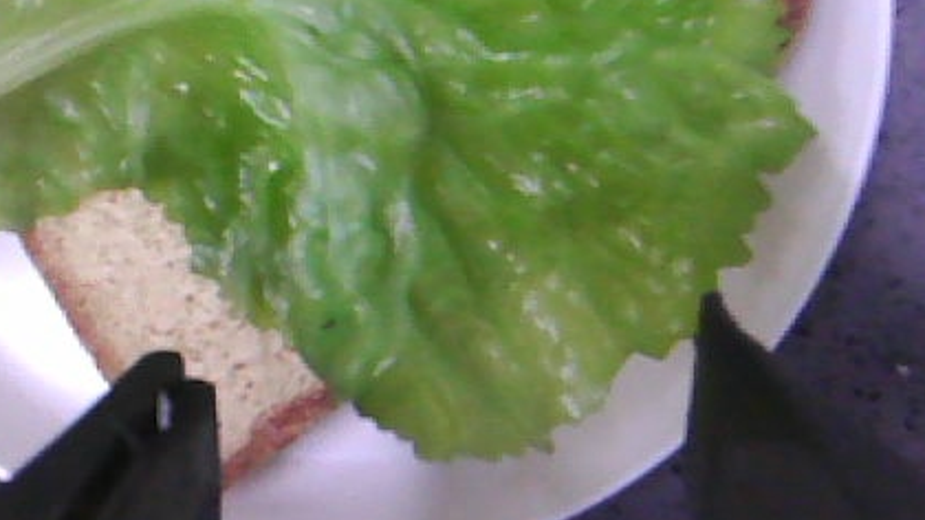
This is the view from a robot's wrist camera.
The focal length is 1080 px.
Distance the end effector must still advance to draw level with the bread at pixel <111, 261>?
approx. 6.1 cm
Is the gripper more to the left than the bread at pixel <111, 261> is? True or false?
false
